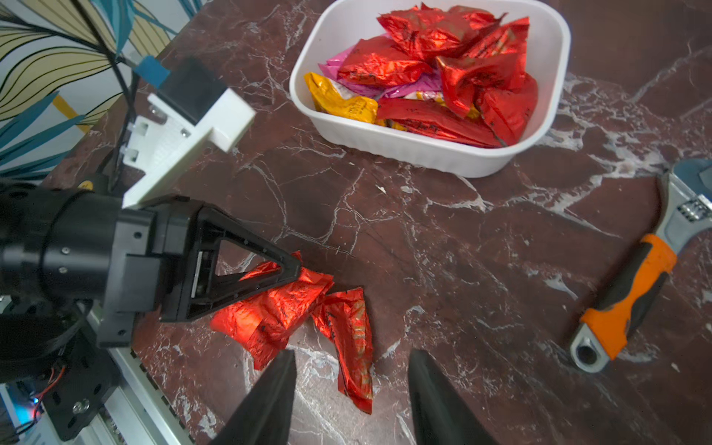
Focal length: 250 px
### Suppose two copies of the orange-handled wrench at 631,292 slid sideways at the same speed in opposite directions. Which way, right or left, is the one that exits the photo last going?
left

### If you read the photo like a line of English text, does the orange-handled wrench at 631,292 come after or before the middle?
after

